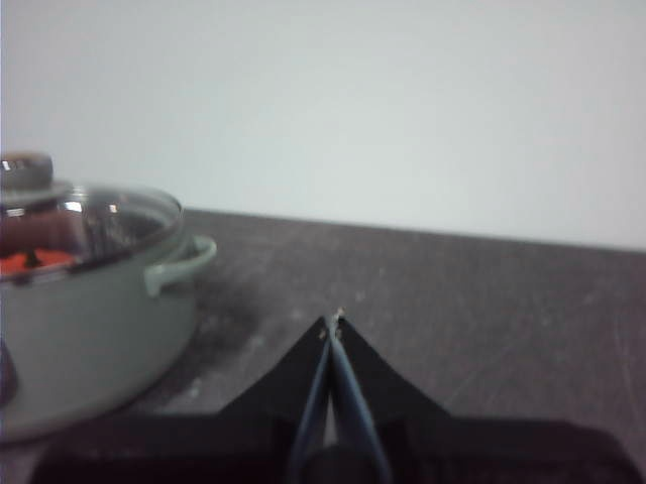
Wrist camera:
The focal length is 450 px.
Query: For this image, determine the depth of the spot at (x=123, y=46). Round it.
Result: The depth is 0.80 m.
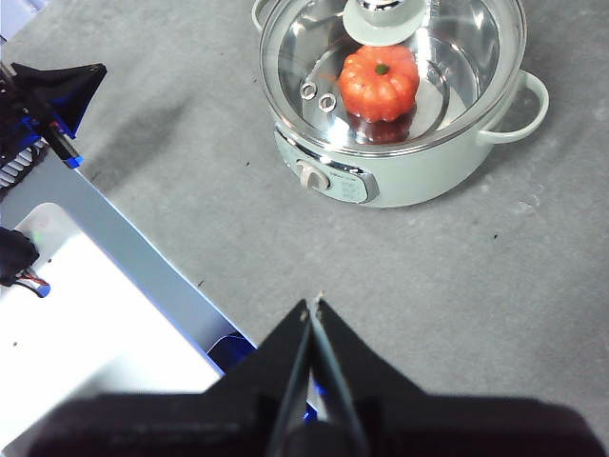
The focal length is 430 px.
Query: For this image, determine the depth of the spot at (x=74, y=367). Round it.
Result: The depth is 0.48 m.
